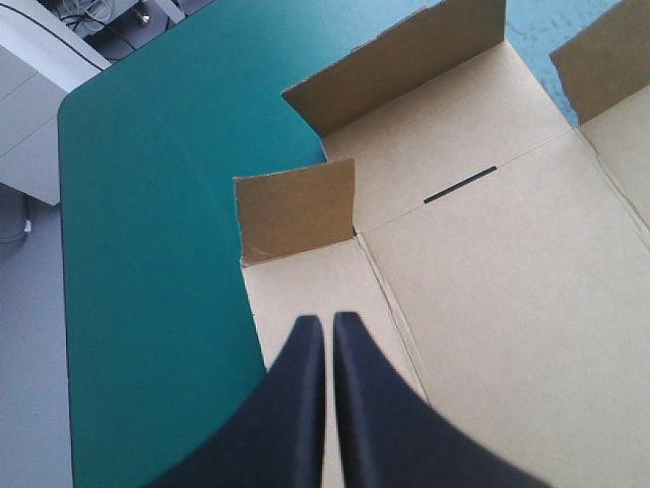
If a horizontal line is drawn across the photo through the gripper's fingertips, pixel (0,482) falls below it.
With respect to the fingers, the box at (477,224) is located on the right.
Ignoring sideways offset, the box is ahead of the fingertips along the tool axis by 25 centimetres.
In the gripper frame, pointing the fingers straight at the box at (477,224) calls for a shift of 12 centimetres right and 7 centimetres down.
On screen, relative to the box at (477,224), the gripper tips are lower.
